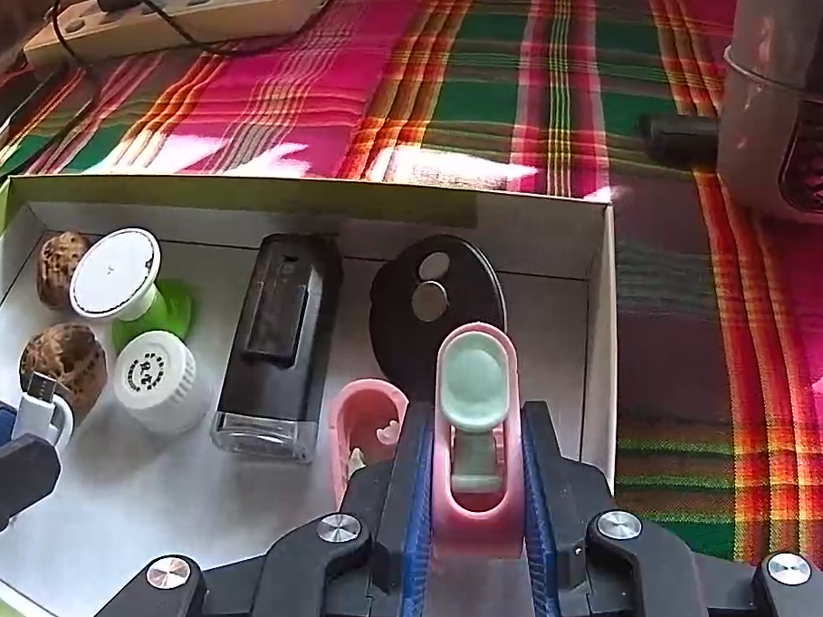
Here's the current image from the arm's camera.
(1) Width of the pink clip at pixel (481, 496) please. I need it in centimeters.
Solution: 1.7 centimeters
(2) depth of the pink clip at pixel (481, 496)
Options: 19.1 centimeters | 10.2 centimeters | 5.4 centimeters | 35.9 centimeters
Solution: 10.2 centimeters
